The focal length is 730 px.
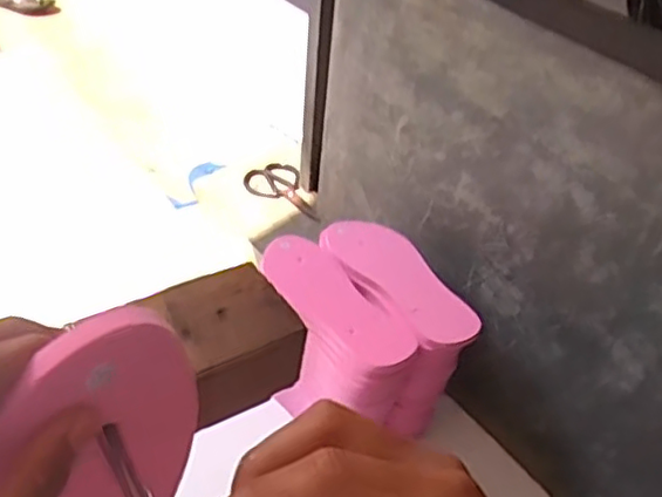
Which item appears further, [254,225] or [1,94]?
[1,94]

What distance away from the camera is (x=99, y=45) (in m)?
2.071

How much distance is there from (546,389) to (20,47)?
1.968m

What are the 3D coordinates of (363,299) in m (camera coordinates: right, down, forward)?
(0.038, 0.060, 0.854)

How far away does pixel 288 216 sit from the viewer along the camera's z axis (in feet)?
3.979

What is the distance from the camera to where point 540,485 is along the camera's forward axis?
2.985 ft

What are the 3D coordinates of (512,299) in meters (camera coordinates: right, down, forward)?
(0.213, 0.060, 0.867)

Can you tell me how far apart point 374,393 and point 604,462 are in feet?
0.856

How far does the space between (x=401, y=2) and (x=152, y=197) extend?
2.380ft

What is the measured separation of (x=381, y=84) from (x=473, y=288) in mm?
289

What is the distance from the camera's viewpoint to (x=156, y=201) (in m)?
1.396

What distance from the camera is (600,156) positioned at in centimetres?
71.1

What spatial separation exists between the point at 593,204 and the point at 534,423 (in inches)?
11.81

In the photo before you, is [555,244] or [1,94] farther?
[1,94]

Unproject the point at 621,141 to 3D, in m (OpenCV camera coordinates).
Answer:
(0.268, -0.099, 0.688)

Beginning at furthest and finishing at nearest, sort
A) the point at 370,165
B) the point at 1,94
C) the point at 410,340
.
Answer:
the point at 1,94, the point at 370,165, the point at 410,340

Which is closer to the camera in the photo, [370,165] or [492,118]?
[492,118]

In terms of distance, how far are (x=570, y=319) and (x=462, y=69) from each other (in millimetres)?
302

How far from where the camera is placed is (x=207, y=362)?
304 millimetres

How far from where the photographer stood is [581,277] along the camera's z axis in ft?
2.530

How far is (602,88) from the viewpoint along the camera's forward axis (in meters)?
0.687

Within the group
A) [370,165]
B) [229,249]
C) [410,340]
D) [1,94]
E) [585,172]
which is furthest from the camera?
[1,94]

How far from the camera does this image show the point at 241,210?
1.231 metres
